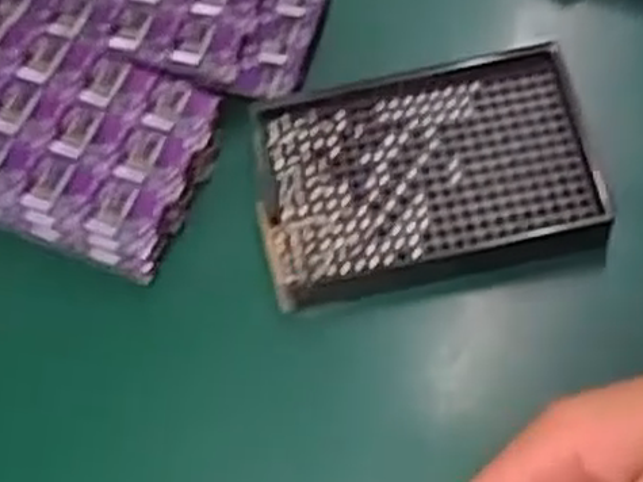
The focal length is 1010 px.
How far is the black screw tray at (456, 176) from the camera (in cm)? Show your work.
Opposite edges: (258, 217), (588, 144)
Real size ~ 14.4 cm
Size in pixels = sqrt((588 - 258)**2 + (217 - 144)**2) = 338 px
Depth = focal length * real size / size in pixels = 1010 * 14.4 / 338 = 43.0 cm
